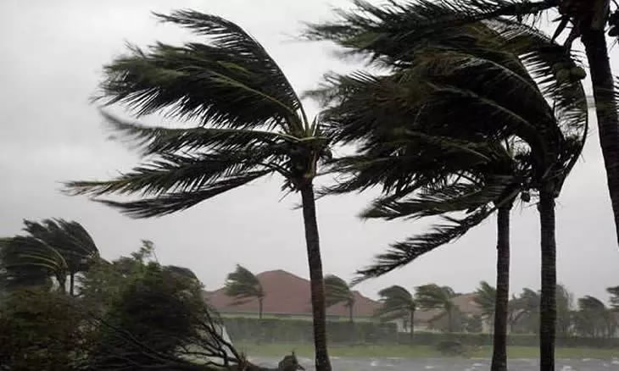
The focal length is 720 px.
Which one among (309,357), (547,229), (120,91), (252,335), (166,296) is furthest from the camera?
(252,335)

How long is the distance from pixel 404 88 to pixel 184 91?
16.1ft

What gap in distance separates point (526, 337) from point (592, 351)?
1536 mm

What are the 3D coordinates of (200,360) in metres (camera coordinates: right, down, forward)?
(-2.00, 3.21, 13.20)

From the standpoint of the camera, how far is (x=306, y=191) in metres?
12.4

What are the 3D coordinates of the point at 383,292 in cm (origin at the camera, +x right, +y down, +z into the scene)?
(212, 307, 2059)

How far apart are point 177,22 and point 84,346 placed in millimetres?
5849

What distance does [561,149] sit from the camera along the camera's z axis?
9297mm

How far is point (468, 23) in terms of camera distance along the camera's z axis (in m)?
7.47

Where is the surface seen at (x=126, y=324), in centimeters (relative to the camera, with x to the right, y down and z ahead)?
(-338, 258, 1332)

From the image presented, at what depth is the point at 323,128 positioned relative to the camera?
12.2 meters

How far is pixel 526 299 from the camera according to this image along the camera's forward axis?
65.7 feet

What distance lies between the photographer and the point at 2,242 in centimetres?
2227

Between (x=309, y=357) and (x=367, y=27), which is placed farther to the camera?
(x=309, y=357)

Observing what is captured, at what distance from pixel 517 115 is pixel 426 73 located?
5.29 ft

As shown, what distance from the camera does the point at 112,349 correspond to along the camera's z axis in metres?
12.7

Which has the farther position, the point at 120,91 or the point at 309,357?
the point at 309,357

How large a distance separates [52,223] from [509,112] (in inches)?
700

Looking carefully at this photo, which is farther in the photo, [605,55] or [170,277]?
[170,277]

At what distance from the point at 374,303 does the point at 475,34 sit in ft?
50.3

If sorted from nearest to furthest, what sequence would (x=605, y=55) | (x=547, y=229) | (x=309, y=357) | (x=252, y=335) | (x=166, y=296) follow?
(x=605, y=55)
(x=547, y=229)
(x=166, y=296)
(x=309, y=357)
(x=252, y=335)

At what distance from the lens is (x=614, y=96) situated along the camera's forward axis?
6715 mm

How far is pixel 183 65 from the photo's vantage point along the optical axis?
11312mm
